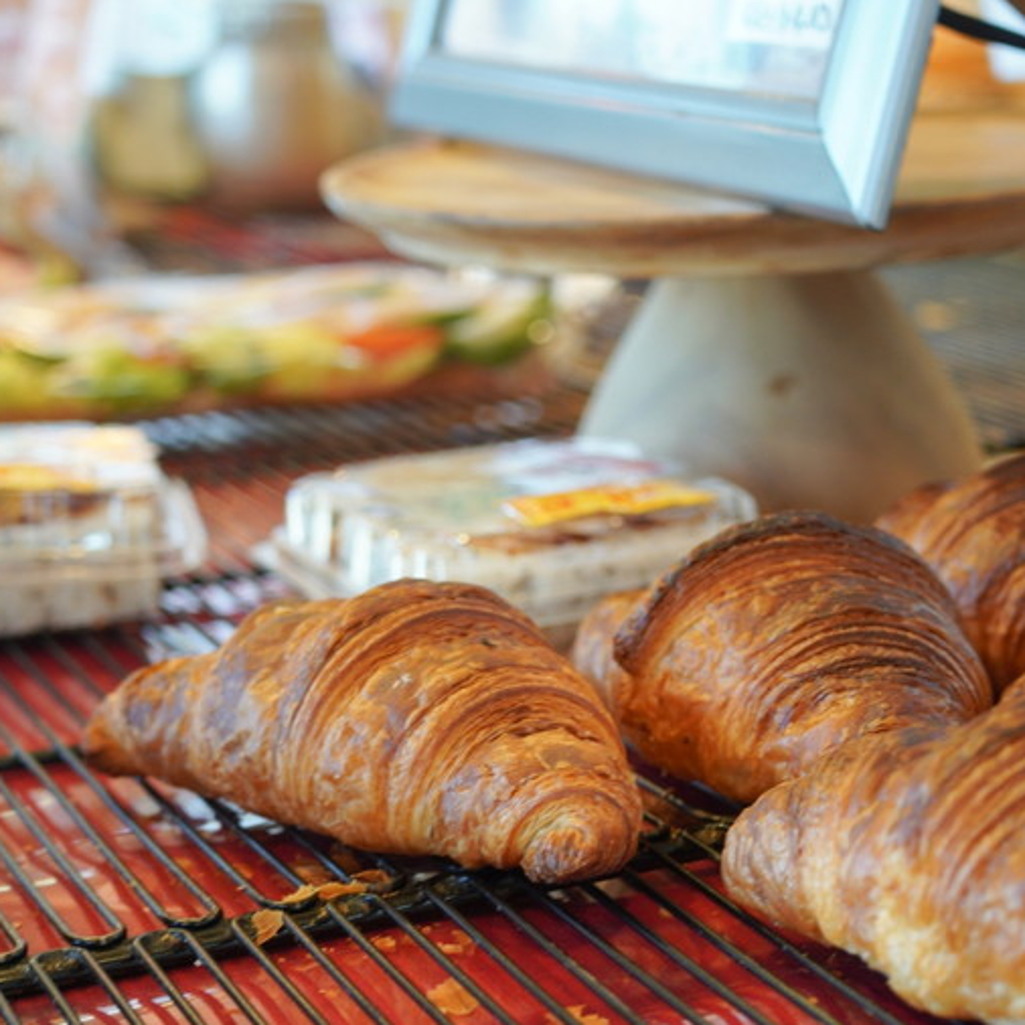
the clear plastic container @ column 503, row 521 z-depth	87.6 centimetres.
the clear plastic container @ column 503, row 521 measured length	14.5 centimetres.
